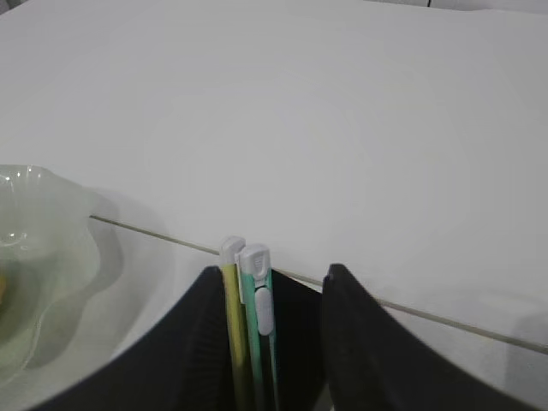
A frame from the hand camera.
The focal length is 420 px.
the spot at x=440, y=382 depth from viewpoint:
0.066 m
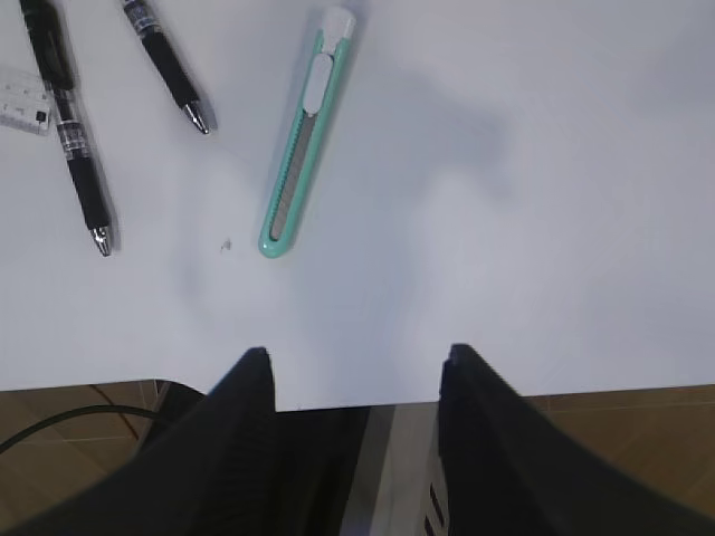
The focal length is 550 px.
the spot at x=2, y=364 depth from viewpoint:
0.332 m
